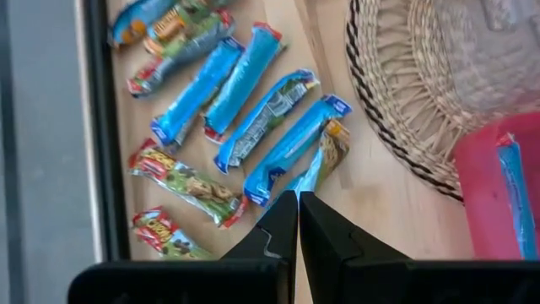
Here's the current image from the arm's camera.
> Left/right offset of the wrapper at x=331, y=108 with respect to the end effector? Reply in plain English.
Should be 4.4 centimetres to the right.
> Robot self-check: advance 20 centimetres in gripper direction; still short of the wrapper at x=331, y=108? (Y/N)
N
